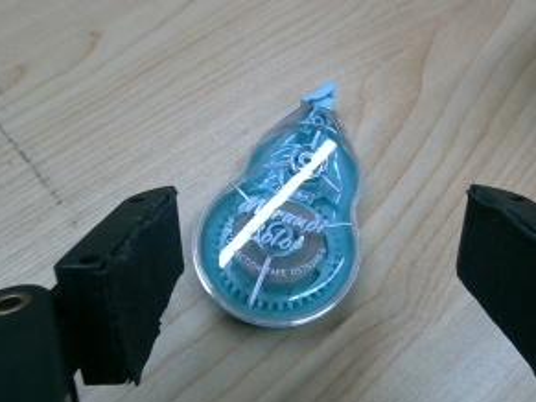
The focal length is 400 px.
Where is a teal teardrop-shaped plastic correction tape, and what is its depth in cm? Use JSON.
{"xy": [275, 244], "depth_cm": 11.6}
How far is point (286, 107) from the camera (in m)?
0.16
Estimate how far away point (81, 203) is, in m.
0.13
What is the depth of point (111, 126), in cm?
15.0
